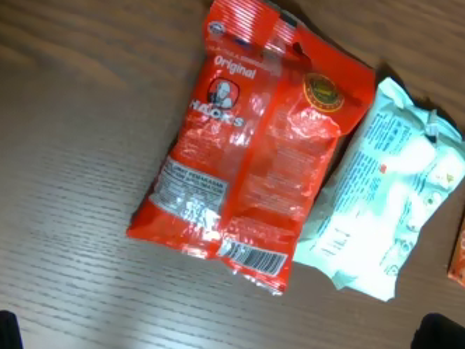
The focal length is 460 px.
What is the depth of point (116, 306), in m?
0.319
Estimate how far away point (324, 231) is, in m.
0.293
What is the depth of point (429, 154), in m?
0.283
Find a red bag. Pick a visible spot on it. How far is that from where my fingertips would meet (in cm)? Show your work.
Where the fingertips would meet: pixel (208, 338), depth ≈ 9.5 cm
Red bag: pixel (251, 154), depth ≈ 26.9 cm
Ahead = object depth − fingertip depth = 26.9 − 9.5 = 17.4 cm
Right of the fingertips ≈ 2.4 cm
Down from the fingertips ≈ -4.7 cm
Total distance = √(ahead² + right² + down²) = √(17.4² + 2.4² + (-4.7)²) = 18.2 cm
